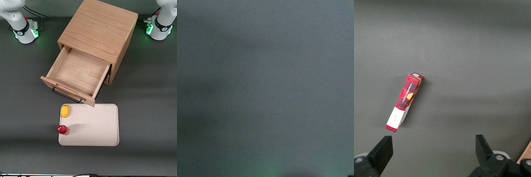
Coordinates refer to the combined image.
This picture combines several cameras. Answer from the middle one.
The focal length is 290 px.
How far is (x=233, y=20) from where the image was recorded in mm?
616

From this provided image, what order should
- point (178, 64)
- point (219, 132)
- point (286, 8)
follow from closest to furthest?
point (286, 8), point (178, 64), point (219, 132)

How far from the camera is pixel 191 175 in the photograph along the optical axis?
761 millimetres

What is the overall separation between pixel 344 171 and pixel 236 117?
31.0 cm

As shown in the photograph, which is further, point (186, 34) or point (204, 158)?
point (204, 158)

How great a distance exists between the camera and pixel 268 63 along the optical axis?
0.647 meters

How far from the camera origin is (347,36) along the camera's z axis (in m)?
0.619

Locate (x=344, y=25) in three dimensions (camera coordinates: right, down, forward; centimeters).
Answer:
(16.9, -13.6, 61.1)

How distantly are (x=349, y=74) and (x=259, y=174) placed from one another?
0.341 meters

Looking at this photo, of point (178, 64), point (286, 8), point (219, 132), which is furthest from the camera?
point (219, 132)

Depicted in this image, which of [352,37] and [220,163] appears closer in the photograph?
[352,37]

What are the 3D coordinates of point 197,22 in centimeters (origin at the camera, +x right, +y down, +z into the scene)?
(-14.6, -14.2, 62.0)

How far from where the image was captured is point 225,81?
666 millimetres

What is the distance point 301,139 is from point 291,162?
0.230 feet

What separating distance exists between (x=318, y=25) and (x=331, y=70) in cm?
10.7

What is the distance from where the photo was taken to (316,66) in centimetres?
64.6

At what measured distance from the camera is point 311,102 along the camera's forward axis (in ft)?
2.221

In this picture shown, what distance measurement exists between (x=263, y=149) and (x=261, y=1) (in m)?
0.356

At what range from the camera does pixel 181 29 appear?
24.65 inches

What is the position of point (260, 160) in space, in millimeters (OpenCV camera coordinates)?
(-13, 180, 737)

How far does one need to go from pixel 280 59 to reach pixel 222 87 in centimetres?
14.7

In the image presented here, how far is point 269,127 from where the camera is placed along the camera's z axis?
0.704m
